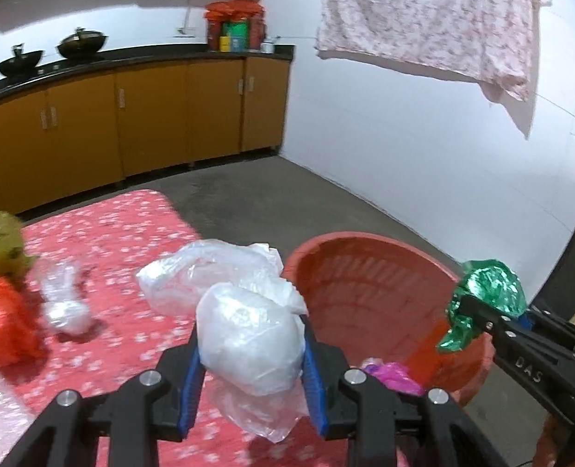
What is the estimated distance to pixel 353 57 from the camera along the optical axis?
1380 mm

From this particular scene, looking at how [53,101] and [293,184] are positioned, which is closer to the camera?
[53,101]

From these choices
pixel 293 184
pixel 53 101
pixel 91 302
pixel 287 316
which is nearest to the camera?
pixel 287 316

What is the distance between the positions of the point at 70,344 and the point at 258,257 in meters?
0.212

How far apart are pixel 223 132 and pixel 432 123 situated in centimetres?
124.7

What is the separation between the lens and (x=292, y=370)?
0.089 metres

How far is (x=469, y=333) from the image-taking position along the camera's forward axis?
0.546ft

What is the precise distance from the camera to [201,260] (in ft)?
0.387

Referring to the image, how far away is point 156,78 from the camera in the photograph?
1259 mm

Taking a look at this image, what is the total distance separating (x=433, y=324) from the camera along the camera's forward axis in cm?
37.7

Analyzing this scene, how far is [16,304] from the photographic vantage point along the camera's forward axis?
6.05 inches

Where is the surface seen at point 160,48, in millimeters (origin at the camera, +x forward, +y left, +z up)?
(1576, 852, 1356)

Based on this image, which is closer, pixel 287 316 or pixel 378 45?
pixel 287 316

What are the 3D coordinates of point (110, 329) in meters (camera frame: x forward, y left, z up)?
(0.214, 0.161, -0.087)

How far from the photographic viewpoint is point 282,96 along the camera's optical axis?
1.856m

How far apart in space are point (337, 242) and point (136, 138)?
4.718 feet

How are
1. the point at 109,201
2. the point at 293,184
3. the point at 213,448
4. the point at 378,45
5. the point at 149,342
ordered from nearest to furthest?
the point at 213,448, the point at 149,342, the point at 109,201, the point at 378,45, the point at 293,184

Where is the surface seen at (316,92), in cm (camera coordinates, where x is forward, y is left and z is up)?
(168.7, -20.8, 91.8)

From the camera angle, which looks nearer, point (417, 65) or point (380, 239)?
point (380, 239)

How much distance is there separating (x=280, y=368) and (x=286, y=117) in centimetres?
207.8

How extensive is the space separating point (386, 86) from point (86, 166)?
1.666 meters

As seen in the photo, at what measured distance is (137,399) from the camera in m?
0.056

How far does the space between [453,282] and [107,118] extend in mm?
1595
